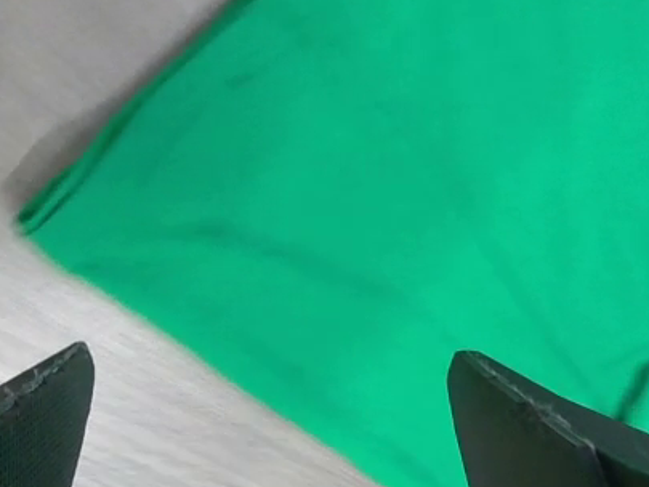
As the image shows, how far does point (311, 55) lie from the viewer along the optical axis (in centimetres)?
24.3

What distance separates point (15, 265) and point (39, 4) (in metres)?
0.086

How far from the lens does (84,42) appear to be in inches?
8.03

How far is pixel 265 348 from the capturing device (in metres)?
0.276

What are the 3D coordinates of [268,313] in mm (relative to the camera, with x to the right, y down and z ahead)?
(-24, 30, 271)

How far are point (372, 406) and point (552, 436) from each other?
23.3 centimetres

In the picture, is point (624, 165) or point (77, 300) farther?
point (624, 165)

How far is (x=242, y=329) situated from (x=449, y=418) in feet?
0.492

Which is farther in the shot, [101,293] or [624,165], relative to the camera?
[624,165]

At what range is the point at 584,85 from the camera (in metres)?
0.321

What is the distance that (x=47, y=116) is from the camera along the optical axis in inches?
8.07

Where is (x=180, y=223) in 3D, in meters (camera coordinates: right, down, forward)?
(-0.055, -0.007, 0.237)

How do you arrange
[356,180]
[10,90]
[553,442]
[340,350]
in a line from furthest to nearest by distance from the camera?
1. [340,350]
2. [356,180]
3. [10,90]
4. [553,442]

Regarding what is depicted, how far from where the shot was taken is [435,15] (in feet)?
0.870

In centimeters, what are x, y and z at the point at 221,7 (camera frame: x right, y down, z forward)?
(-3.6, -8.2, 22.3)

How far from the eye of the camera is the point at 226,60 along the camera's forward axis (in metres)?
0.227

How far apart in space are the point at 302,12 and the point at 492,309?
0.616ft

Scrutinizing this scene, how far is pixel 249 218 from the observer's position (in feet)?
0.824

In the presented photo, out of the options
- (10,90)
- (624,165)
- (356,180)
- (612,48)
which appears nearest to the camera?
(10,90)

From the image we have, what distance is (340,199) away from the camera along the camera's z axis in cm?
27.0

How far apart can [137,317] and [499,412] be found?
0.542 ft

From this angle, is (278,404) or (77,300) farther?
(278,404)

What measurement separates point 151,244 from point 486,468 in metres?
0.154
